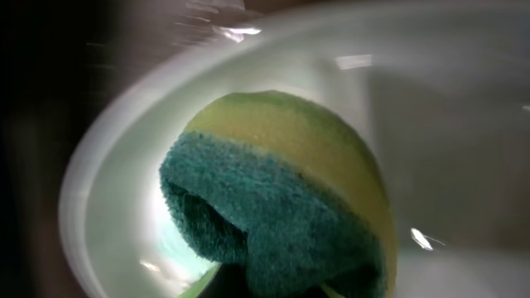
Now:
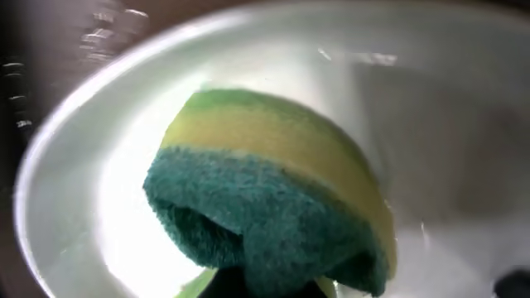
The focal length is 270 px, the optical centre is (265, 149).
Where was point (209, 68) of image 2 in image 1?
[310, 81]
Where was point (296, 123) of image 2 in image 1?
moved
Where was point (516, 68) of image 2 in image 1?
out of view
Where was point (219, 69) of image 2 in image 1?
[320, 83]
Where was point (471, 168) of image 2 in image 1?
out of view
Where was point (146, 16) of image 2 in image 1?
moved
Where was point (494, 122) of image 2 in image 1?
out of view
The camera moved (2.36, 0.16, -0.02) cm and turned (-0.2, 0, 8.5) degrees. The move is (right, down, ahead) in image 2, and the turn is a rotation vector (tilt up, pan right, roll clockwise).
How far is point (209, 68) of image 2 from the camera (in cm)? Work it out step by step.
In image 1: (310, 81)
Lens distortion: small
Without the rotation = (310, 81) rotated by (0.2, 0, -8.5) degrees = (299, 74)
Disparity in x = 299 - 209 = 90 px
Pixels from centre = 299 - 265 = 34 px
Depth = (focal length * move right - pixels from centre * move ahead) / disparity = (270 * 2.36 - 34 * (-0.02)) / 90 = (637.2 - (-0.68)) / 90 = 637.88 / 90 = 7.1 cm
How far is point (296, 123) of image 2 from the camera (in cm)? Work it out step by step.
In image 1: it moved, so can't triangulate
Estimated depth ~ 7.2 cm
